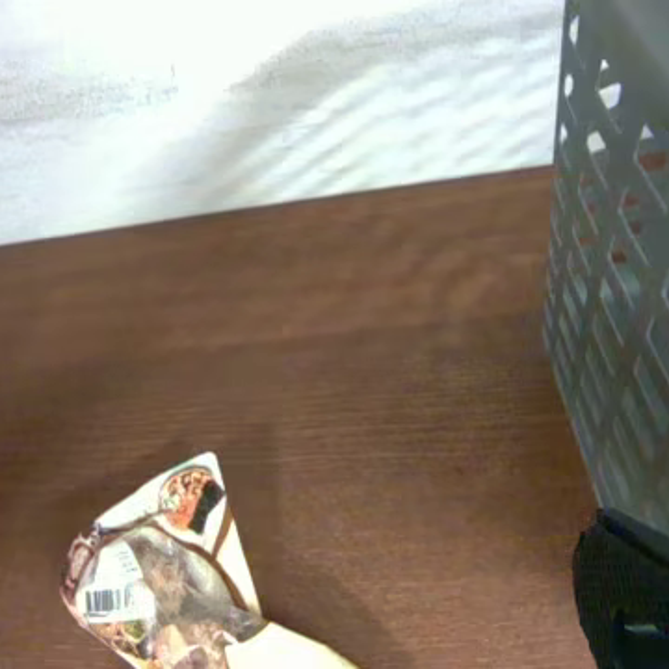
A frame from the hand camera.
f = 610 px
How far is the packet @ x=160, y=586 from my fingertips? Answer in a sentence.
The packet @ x=160, y=586 lies roughly 10.0 inches from the fingertips.
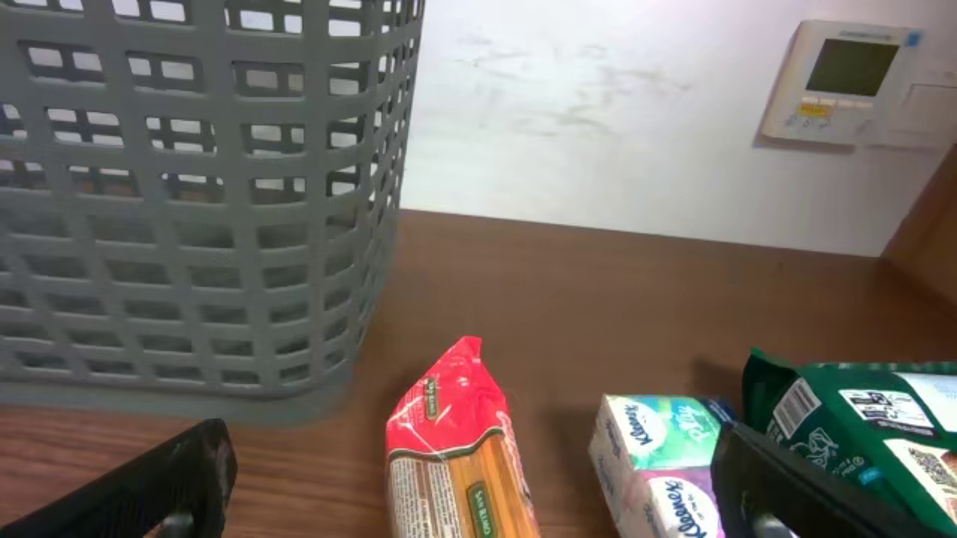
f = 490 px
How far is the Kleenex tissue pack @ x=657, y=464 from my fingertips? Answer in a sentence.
The Kleenex tissue pack @ x=657, y=464 lies roughly 6.9 inches from the fingertips.
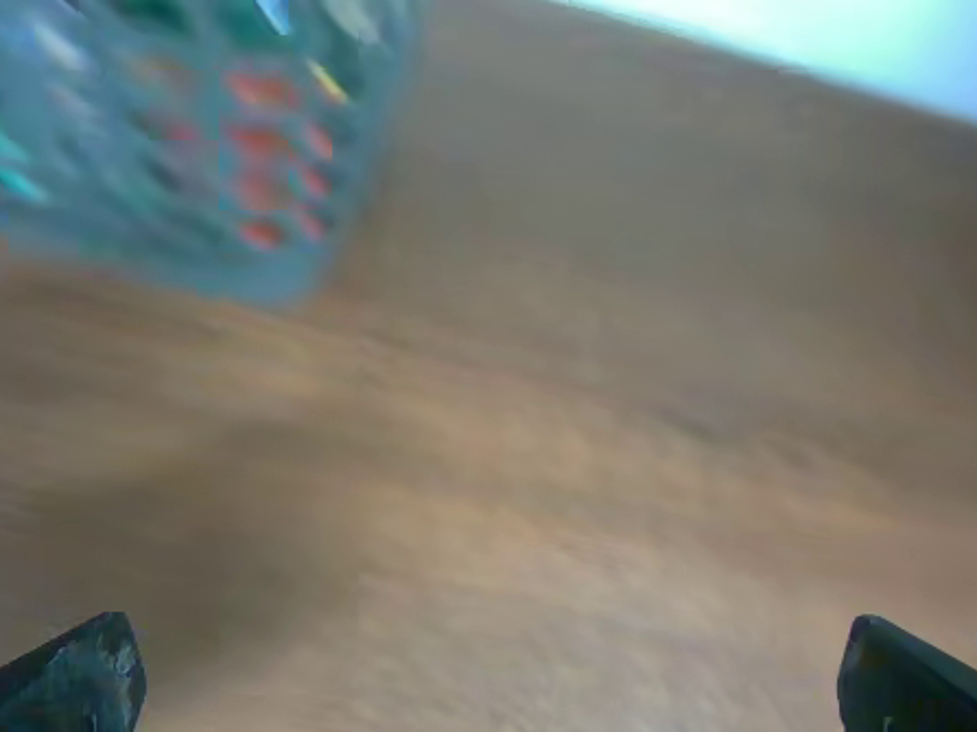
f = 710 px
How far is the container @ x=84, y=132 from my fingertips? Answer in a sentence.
The container @ x=84, y=132 lies roughly 9.7 inches from the fingertips.
